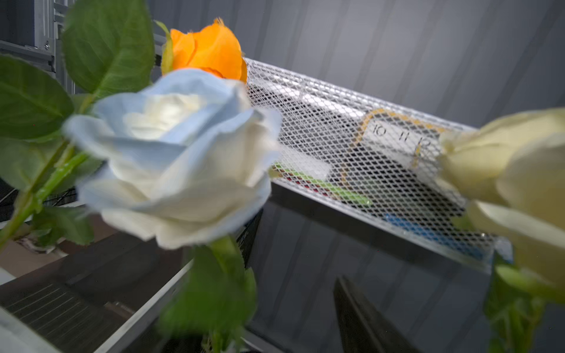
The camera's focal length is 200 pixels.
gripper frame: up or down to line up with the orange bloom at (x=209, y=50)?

Up.

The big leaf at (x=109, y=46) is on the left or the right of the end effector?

Left.

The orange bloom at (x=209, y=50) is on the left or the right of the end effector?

Left.

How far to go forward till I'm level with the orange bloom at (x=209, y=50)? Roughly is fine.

9 cm.

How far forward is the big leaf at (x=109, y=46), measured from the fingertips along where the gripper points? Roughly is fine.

6 cm.

